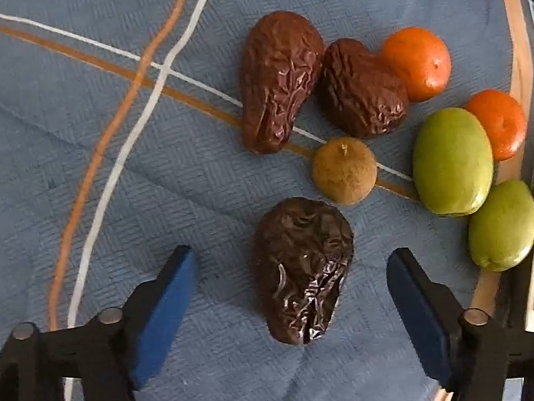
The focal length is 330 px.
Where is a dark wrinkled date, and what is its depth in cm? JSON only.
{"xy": [303, 270], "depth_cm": 10.2}
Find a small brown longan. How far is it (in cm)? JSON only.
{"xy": [344, 169], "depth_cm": 12.0}
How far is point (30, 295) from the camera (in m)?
0.093
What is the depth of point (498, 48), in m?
0.181
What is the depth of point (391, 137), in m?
0.149
